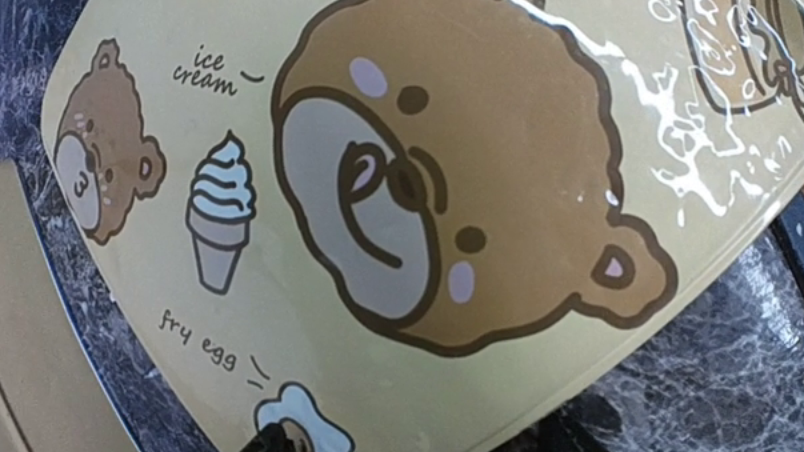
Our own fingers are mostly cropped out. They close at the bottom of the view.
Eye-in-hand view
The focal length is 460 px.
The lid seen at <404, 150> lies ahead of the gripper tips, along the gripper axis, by 2.2 cm.
